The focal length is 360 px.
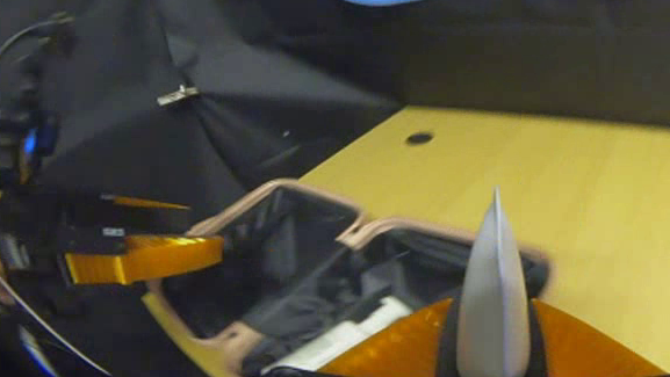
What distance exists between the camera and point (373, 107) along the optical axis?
78.0 cm

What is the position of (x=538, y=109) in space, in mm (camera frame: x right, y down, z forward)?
(348, -163, 529)

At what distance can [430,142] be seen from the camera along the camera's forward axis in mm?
642

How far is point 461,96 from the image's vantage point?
2.034 ft

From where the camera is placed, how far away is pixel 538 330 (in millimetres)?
97

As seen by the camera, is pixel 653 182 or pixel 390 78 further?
pixel 390 78

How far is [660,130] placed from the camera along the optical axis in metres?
0.387

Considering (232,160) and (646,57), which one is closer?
(646,57)

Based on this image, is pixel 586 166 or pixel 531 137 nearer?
pixel 586 166

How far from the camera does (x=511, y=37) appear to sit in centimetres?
45.0

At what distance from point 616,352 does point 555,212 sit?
0.369 metres

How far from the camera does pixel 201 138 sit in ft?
2.775

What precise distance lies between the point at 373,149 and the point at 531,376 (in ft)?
2.116

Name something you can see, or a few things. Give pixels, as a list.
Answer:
- grey tube (494,296)

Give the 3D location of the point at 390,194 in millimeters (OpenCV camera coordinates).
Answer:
(89, 10, 551)

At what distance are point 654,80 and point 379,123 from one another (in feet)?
1.941

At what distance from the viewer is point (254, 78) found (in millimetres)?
739

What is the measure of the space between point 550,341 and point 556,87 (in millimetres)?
533
